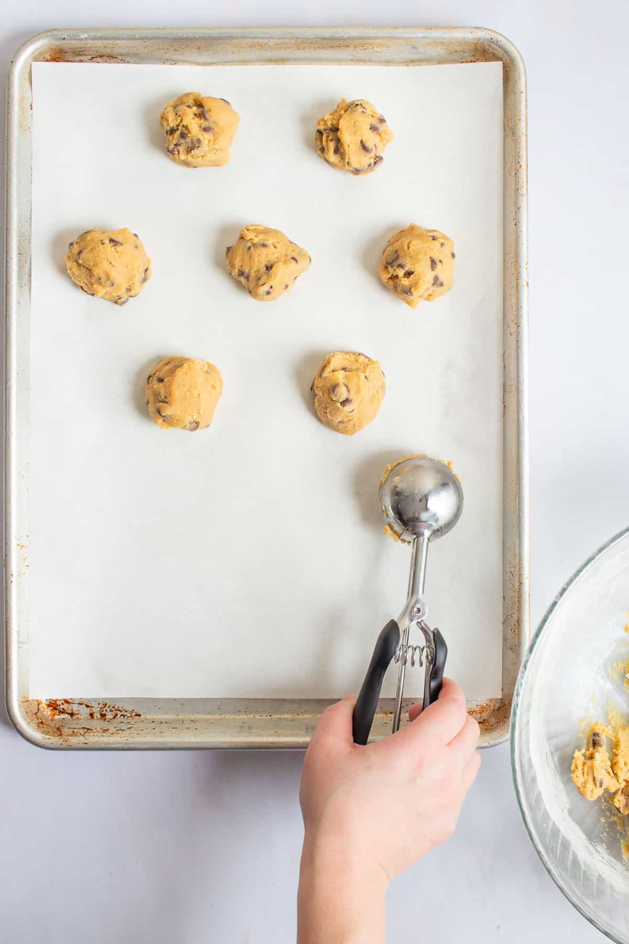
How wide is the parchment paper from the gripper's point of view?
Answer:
In reality, the parchment paper is 299 millimetres wide.
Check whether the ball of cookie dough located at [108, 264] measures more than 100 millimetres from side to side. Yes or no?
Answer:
No.
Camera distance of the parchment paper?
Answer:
From the lens, the parchment paper is about 585 millimetres away.
